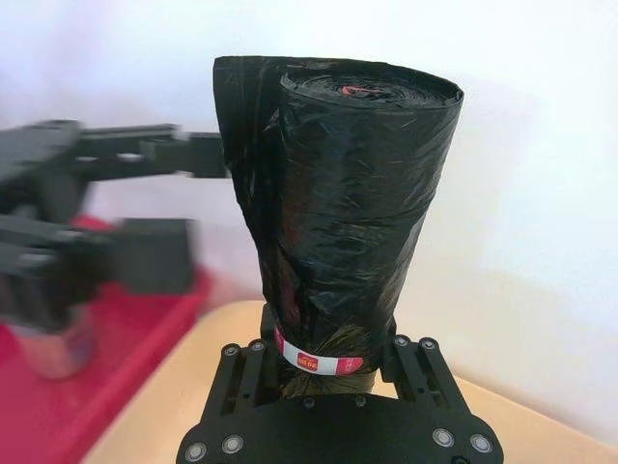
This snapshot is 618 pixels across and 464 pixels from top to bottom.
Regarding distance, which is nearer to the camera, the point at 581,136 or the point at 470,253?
the point at 581,136

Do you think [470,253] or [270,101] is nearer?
[270,101]

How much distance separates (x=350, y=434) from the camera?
103 mm

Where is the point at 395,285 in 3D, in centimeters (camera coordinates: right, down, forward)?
(2.6, 1.6, 11.5)

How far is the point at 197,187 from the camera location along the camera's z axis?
1.001ft

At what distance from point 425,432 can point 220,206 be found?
24.3 cm

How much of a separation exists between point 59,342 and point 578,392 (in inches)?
14.75

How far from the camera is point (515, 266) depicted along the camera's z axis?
0.784ft

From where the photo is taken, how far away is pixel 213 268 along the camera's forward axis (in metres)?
0.34

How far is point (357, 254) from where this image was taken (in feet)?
0.33

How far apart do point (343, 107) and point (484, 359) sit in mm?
276

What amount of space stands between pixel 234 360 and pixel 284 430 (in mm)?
40

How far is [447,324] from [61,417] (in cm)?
29.4

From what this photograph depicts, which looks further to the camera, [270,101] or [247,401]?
[247,401]

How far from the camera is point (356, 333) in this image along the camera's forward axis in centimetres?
12.2

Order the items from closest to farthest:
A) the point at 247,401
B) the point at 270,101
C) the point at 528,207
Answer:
the point at 270,101, the point at 247,401, the point at 528,207

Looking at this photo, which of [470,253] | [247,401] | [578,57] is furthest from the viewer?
[470,253]

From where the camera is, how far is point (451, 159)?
221mm

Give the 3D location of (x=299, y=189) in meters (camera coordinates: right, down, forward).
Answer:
(-0.003, -0.010, 0.091)

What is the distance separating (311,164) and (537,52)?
0.16 metres

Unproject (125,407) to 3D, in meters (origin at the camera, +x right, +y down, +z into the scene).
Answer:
(-0.120, 0.113, 0.242)

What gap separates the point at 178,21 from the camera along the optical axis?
23.7cm

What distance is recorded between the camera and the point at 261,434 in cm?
10.5
